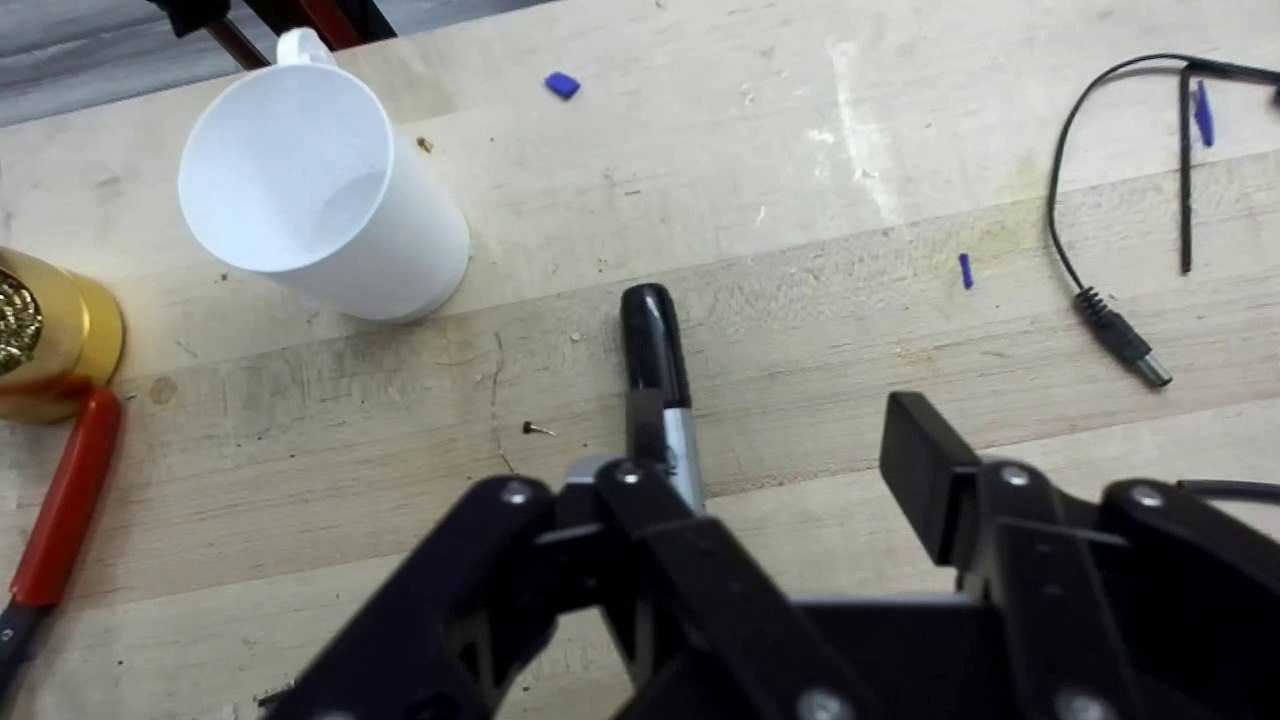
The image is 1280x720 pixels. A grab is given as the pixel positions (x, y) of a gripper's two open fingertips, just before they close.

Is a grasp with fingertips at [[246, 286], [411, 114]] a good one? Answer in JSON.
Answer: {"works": true}

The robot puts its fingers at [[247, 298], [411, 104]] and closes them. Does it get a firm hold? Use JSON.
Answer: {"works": true}

